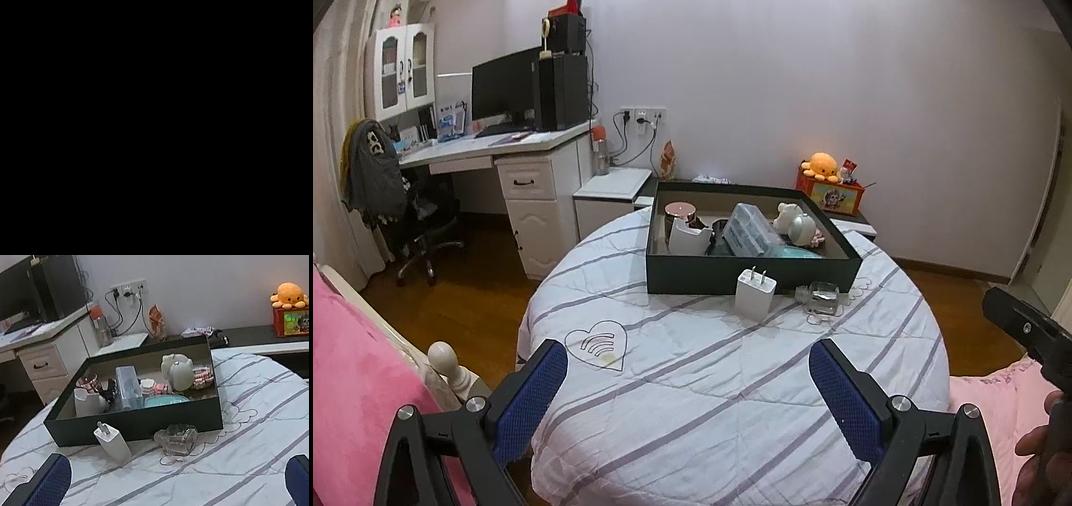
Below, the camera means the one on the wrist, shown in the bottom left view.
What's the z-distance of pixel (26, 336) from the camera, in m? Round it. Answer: Roughly 1.32m from the viewpoint.
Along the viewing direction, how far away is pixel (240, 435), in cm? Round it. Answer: Estimated at 33cm.
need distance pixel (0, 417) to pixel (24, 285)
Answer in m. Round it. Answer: Estimated: 1.21m.
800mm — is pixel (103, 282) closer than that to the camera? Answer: no
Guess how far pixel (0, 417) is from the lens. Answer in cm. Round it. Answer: Close to 202cm.
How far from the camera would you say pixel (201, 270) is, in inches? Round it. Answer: The depth is 55in.
